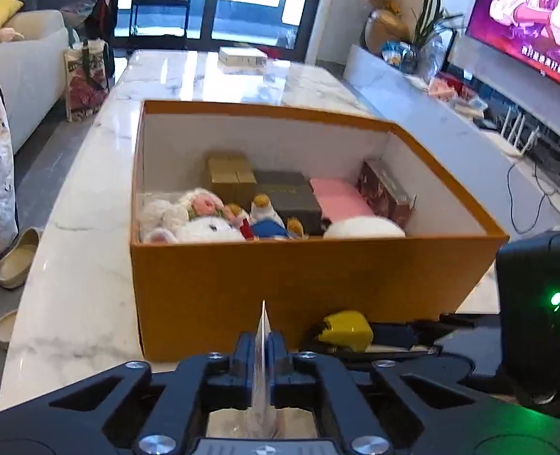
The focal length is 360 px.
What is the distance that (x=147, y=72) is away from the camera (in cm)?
77.0

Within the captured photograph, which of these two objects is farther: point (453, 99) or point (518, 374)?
point (453, 99)

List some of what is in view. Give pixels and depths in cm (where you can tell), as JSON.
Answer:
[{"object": "thin white Vaseline sachet", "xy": [263, 366]}, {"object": "orange box", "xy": [263, 284], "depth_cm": 22.4}, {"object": "small white box", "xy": [241, 58], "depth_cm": 90.5}, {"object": "marble table", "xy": [69, 245], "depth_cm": 31.4}]

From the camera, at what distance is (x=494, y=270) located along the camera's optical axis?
1.422 feet

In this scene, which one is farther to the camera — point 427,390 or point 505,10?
point 505,10

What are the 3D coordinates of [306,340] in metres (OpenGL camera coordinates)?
(0.021, -0.085, -0.265)

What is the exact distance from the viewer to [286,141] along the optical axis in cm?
40.8

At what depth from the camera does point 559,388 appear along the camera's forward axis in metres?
0.100

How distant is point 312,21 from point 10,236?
2.777 metres

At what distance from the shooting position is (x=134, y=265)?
7.51 inches

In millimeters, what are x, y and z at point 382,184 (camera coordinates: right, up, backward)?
(120, 52, -415)

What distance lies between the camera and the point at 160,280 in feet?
0.663

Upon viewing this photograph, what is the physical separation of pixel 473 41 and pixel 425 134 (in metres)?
0.652

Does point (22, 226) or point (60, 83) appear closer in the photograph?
point (22, 226)

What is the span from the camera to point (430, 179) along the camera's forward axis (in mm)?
376

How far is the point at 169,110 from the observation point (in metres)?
0.346

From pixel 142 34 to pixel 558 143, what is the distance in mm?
2655

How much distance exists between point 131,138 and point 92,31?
163.0 centimetres
